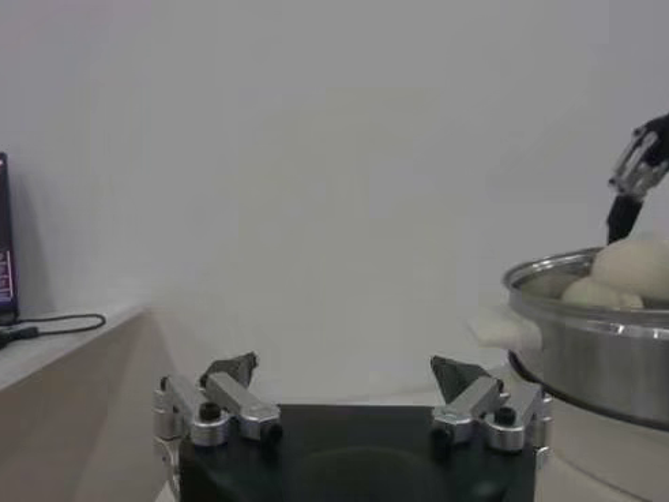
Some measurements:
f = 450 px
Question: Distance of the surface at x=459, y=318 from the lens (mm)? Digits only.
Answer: 687

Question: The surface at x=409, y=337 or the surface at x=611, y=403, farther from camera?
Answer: surface at x=409, y=337

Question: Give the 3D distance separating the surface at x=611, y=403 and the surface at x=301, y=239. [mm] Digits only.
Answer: 474

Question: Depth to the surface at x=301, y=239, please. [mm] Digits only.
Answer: 685

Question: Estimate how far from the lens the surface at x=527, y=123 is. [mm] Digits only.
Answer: 656

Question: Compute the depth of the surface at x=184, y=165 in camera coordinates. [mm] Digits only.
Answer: 682

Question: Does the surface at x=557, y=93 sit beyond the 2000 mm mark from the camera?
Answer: No

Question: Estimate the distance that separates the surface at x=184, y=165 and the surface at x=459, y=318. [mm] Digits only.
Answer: 481

